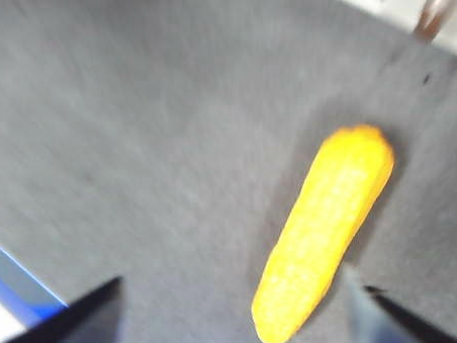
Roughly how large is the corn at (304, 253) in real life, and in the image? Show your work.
Physical size ≈ 13.6 cm
Edges: (259, 337), (373, 128)
Apparent size = sqrt((373 - 259)^2 + (337 - 128)^2) = 238 px
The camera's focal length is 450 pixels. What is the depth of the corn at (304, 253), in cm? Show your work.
Depth = focal length * physical size / apparent size = 450 * 13.6 / 238 = 25.7 cm
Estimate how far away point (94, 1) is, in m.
0.335
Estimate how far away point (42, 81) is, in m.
0.337
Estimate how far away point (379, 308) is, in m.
0.110
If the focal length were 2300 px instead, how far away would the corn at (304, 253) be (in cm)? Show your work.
Depth = focal length * physical size / apparent size = 2300 * 13.6 / 238 = 131.4 cm
